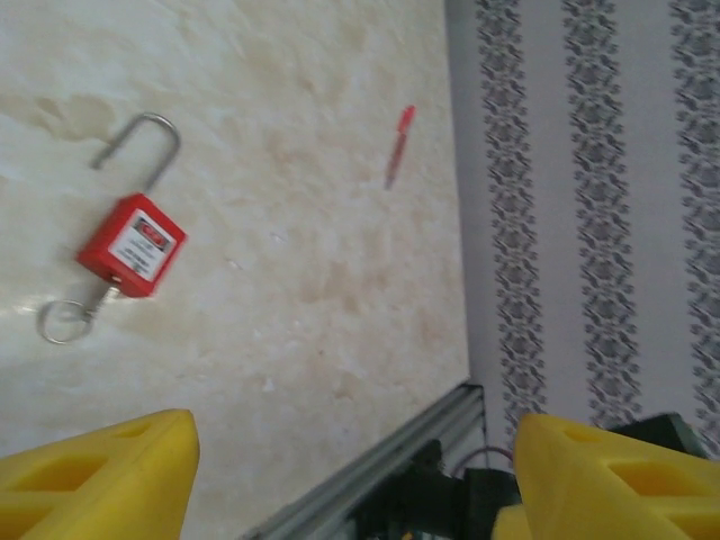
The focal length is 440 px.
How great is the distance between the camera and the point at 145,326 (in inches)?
10.26

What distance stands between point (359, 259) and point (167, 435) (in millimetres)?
388

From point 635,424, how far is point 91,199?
0.936 ft

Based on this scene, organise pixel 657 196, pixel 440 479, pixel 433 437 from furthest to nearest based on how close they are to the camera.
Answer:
1. pixel 657 196
2. pixel 433 437
3. pixel 440 479

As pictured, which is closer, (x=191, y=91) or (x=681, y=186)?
(x=191, y=91)

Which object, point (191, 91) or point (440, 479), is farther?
point (440, 479)

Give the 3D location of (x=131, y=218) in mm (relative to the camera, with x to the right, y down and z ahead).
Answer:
(-118, -29, 235)

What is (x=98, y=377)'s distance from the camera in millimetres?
236

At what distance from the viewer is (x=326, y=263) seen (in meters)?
0.414

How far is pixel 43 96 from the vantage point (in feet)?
0.724

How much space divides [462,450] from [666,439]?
55.8cm

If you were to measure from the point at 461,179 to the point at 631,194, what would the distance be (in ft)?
0.858

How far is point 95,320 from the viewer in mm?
236

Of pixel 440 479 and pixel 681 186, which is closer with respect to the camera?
pixel 440 479

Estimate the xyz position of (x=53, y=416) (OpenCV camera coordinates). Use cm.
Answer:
(-14.8, 7.1, 21.7)

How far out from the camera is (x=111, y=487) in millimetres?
62

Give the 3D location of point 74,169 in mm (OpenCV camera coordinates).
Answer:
(-147, -55, 232)

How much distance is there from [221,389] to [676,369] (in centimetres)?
64.5

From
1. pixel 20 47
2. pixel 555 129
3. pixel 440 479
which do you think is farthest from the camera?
pixel 555 129

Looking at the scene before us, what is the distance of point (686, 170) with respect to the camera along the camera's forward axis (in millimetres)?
610

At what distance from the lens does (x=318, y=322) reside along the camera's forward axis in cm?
40.0

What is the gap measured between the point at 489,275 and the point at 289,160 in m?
0.492

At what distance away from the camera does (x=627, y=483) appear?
0.069 m
